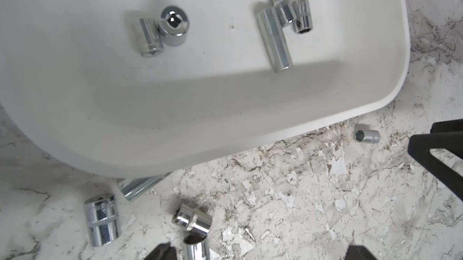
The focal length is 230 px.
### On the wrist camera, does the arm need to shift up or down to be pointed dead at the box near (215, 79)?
up

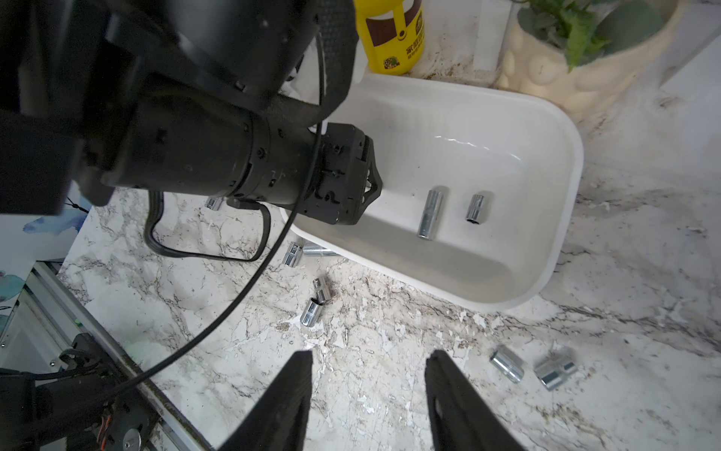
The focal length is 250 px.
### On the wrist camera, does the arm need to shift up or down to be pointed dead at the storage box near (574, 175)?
up

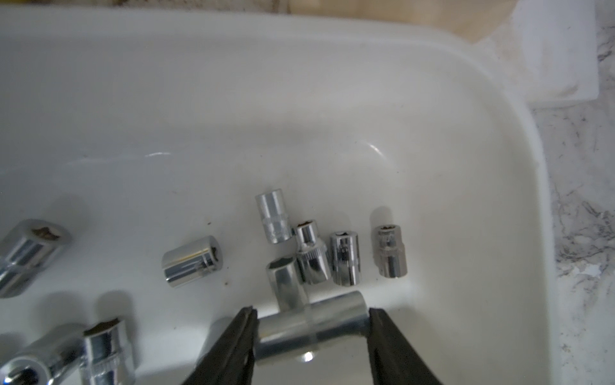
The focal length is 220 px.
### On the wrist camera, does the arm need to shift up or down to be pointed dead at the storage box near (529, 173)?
up

